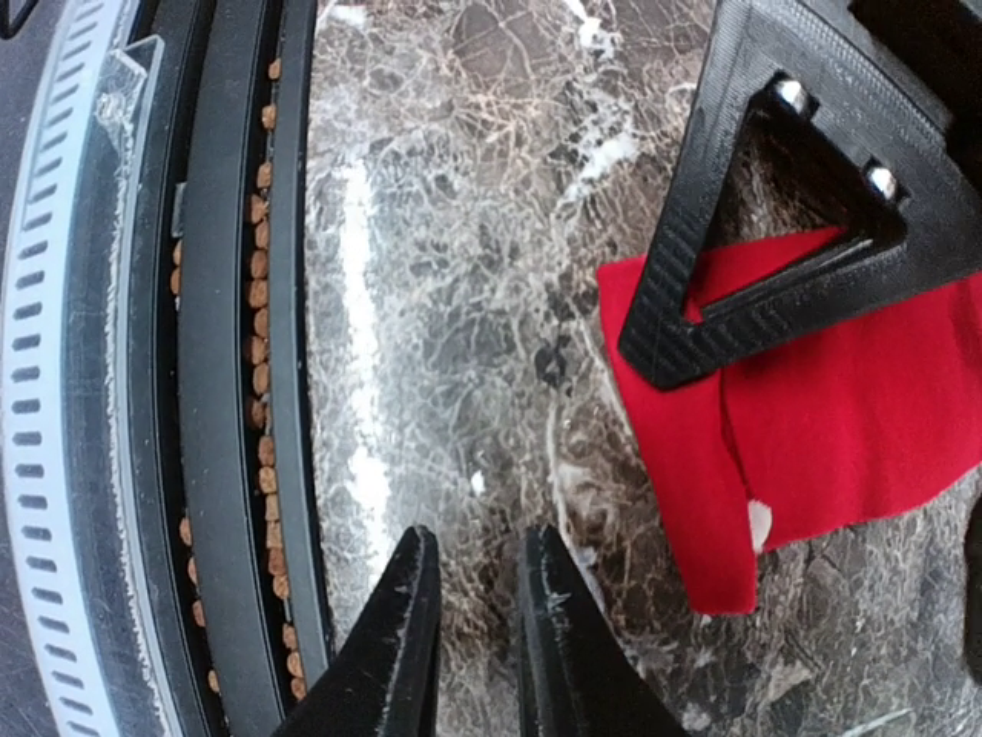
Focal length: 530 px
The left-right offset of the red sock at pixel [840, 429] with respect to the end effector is 9.1 centimeters to the right.
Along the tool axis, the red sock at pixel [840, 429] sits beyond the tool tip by 3.5 centimeters.
